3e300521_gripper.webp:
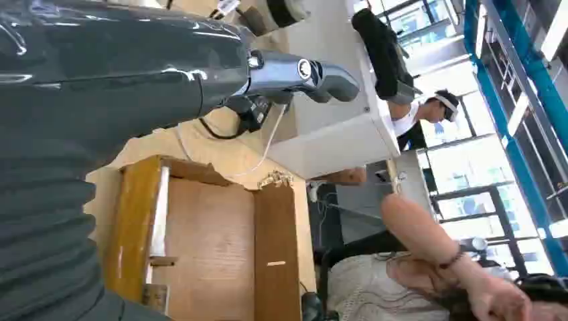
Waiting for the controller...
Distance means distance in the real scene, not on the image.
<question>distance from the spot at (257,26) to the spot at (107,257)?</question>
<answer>51.5 cm</answer>
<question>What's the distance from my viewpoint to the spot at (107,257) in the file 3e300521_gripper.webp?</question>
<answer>27.0 cm</answer>
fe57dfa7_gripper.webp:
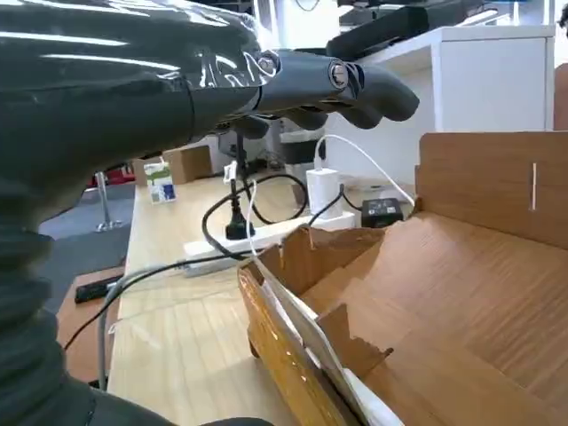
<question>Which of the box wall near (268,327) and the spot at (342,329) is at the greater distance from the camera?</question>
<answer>The box wall near (268,327)</answer>
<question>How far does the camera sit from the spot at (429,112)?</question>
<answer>60.0 cm</answer>
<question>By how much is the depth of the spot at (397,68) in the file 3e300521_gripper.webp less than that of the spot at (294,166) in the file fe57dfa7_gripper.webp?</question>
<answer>16.6 cm</answer>
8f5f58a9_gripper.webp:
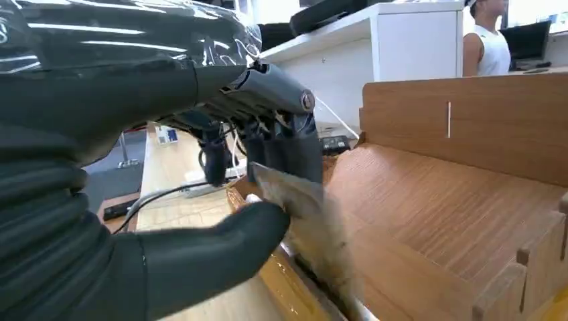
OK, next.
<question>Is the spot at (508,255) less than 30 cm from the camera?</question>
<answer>Yep</answer>
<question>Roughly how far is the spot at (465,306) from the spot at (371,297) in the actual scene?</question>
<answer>3.8 cm</answer>
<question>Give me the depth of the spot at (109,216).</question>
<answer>68.6 cm</answer>
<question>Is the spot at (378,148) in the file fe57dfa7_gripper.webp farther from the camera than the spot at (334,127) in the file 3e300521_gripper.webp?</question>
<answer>Yep</answer>
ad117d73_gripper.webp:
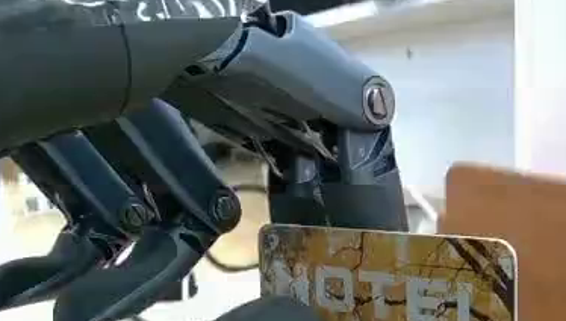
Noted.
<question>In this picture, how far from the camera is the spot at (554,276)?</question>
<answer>22.4 cm</answer>
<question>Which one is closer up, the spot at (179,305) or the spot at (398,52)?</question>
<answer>The spot at (179,305)</answer>
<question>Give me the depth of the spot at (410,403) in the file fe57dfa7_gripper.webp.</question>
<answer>13.9 cm</answer>
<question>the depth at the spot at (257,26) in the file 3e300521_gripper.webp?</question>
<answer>60.3 cm</answer>
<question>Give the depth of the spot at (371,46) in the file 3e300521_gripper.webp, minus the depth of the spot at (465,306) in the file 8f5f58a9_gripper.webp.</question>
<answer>40.3 cm</answer>
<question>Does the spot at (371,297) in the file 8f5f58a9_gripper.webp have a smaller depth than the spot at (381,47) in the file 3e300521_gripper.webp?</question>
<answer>Yep</answer>
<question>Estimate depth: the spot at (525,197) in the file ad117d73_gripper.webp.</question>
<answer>23.7 cm</answer>
